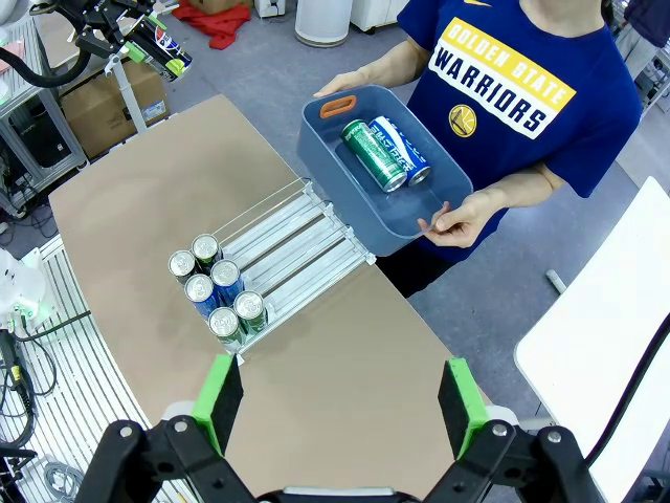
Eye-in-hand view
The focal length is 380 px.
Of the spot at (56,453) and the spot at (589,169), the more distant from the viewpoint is the spot at (56,453).
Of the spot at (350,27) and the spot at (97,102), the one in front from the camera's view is the spot at (97,102).
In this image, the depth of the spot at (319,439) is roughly 0.7 m.
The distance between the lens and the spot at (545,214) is 1.9 m.
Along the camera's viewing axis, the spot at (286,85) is 2.3 m out.
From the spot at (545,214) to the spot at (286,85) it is 1.8 m.
